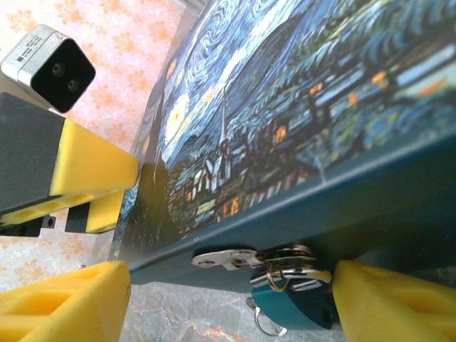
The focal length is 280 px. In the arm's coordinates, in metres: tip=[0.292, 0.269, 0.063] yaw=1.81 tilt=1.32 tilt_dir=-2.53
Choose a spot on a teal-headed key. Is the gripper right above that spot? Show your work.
Teal-headed key: pixel (296, 307)
Where the gripper would land: (232, 273)
Offset right in the image ~ 0.008 m
Offset up in the image ~ -0.010 m
Image right, in the arm's axes = (cos(yaw), sin(yaw)) = (cos(1.81), sin(1.81)) = (-0.237, 0.972)
Image up, in the arm's axes = (-sin(yaw), cos(yaw)) = (-0.972, -0.237)
Move = offset right * image right + offset up * image up = 0.008 * (-0.237, 0.972) + (-0.010) * (-0.972, -0.237) = (0.008, 0.010) m
Goal = tip + move = (0.292, 0.269) + (0.008, 0.010) = (0.300, 0.279) m
Distance to move = sqrt(0.008**2 + 0.010**2) = 0.013 m
Lined up (within 0.02 m)? 0.013 < 0.02, so yes
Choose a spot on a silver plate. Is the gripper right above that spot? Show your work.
Silver plate: pixel (222, 259)
Where the gripper would land: (232, 273)
Offset right in the image ~ 0.016 m, ignoring height (the point only appears left of the landing spot because of the viewpoint)
Offset up in the image ~ -0.004 m
Image right, in the arm's axes = (cos(yaw), sin(yaw)) = (cos(1.81), sin(1.81)) = (-0.237, 0.972)
Image up, in the arm's axes = (-sin(yaw), cos(yaw)) = (-0.972, -0.237)
Move = offset right * image right + offset up * image up = 0.016 * (-0.237, 0.972) + (-0.004) * (-0.972, -0.237) = (0.000, 0.017) m
Goal = tip + move = (0.292, 0.269) + (0.000, 0.017) = (0.292, 0.286) m
Distance to move = sqrt(0.000**2 + 0.017**2) = 0.017 m
Lined up (within 0.02 m)? 0.017 < 0.02, so yes
